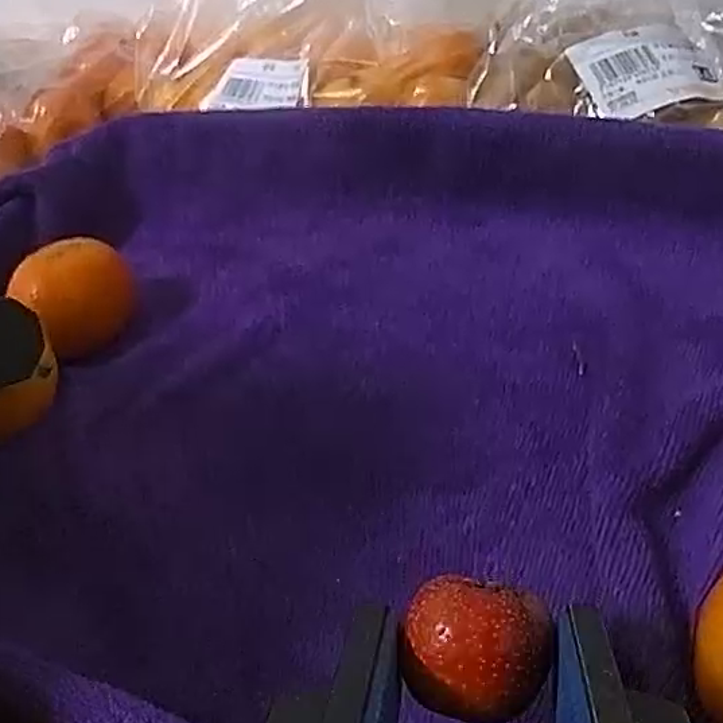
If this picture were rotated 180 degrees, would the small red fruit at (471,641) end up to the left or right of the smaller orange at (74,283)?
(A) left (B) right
(A)
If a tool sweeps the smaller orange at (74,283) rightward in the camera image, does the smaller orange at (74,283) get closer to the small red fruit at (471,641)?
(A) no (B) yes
(B)
